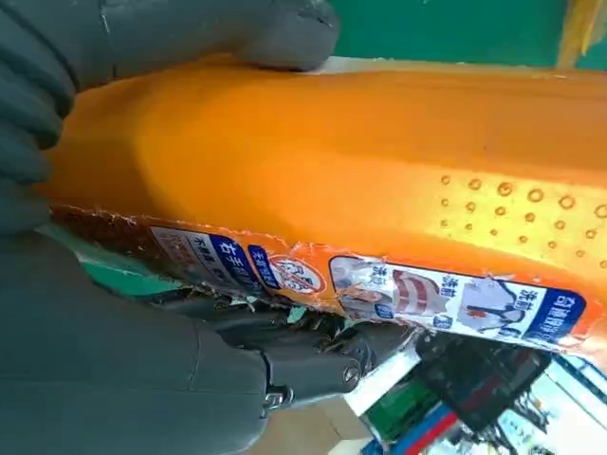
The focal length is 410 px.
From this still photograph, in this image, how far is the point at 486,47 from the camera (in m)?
0.378

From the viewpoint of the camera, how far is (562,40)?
1.441ft

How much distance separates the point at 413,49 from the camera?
1.075 feet

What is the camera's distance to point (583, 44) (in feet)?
1.496

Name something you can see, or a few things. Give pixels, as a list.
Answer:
- label [371, 289]

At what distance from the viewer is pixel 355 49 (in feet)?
0.981
